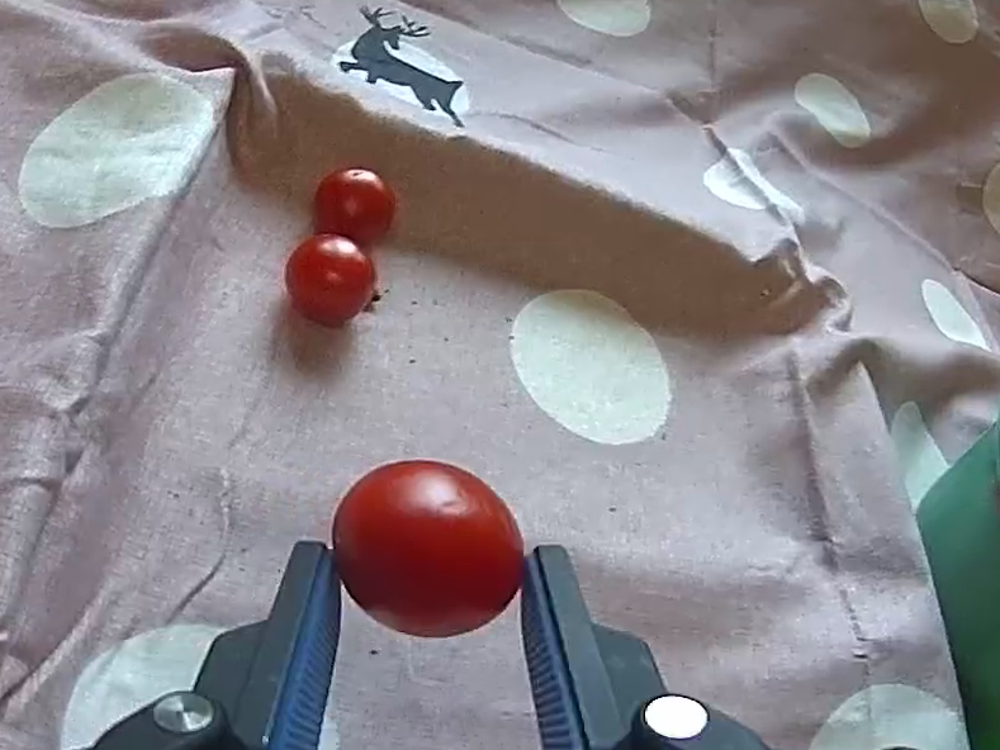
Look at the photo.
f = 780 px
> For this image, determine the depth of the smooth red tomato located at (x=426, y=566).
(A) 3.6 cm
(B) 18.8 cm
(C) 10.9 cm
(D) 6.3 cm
C
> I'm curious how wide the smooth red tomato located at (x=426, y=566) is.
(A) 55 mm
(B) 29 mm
B
